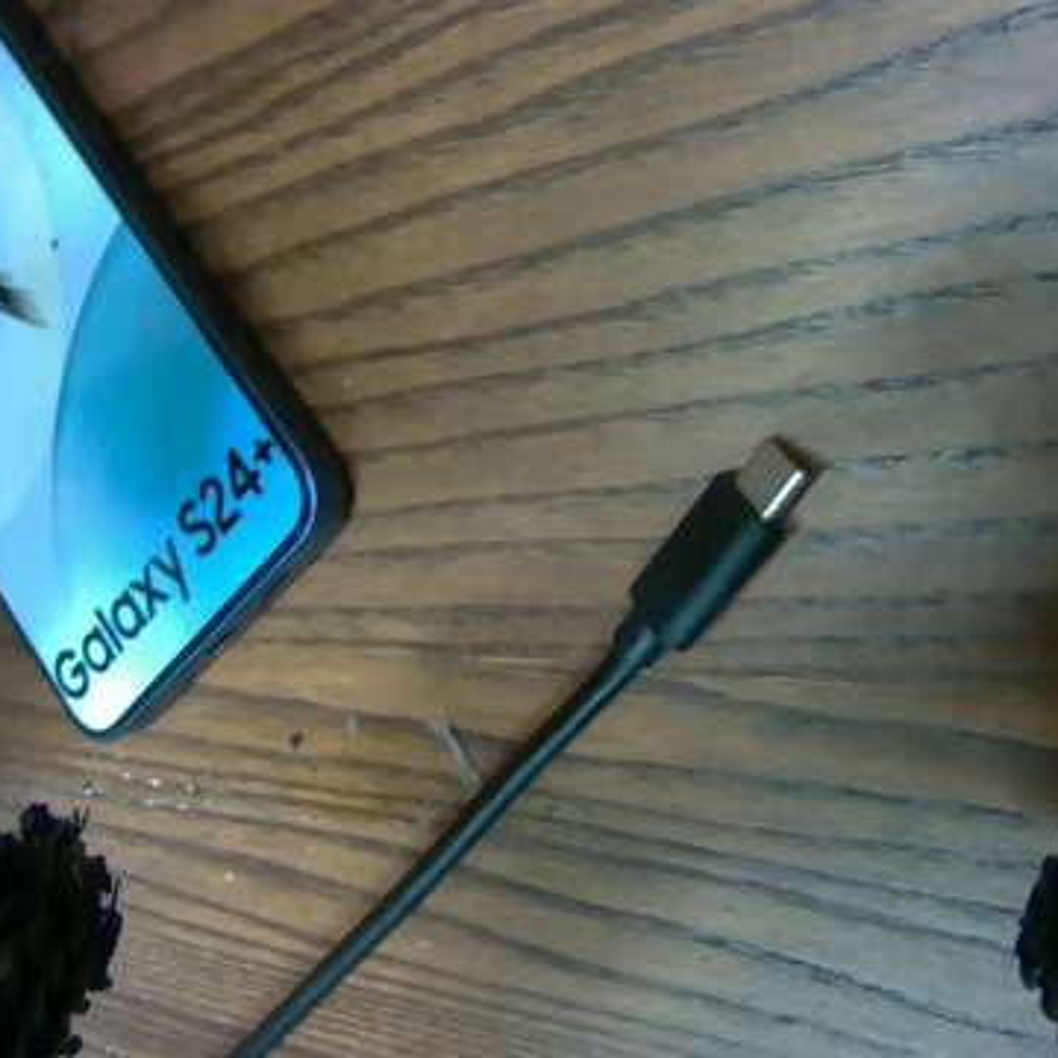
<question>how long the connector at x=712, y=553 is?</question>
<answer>2.8 cm</answer>
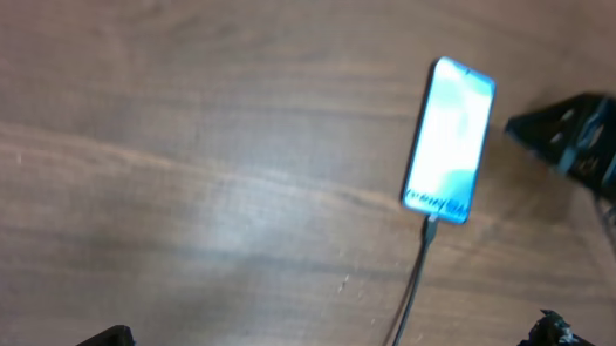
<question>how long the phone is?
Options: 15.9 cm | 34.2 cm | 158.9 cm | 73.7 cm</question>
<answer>15.9 cm</answer>
